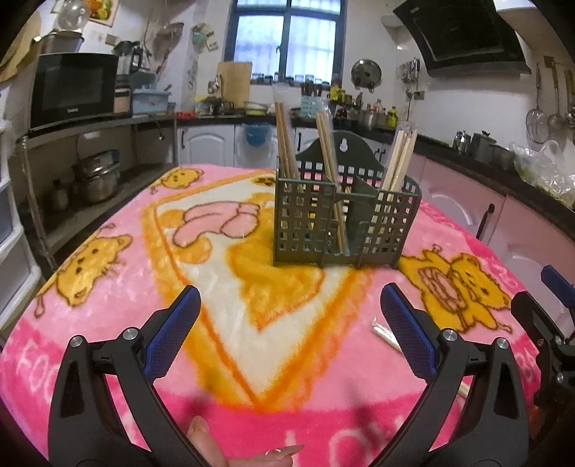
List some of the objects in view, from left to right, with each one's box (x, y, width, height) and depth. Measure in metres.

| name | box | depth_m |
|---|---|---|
| pink patterned blanket | [0, 166, 539, 301] | 0.157 |
| blue plastic container | [132, 89, 39, 26] | 0.922 |
| wooden cutting board | [217, 62, 36, 46] | 1.589 |
| dark green plastic basket | [273, 131, 148, 137] | 0.250 |
| wrapped wooden chopsticks | [273, 86, 27, 94] | 0.265 |
| wrapped wooden chopsticks | [316, 107, 33, 148] | 0.256 |
| metal pot lid | [351, 59, 31, 34] | 1.575 |
| metal cooking pot | [358, 110, 20, 20] | 1.377 |
| wrapped wooden chopsticks | [380, 129, 38, 62] | 0.274 |

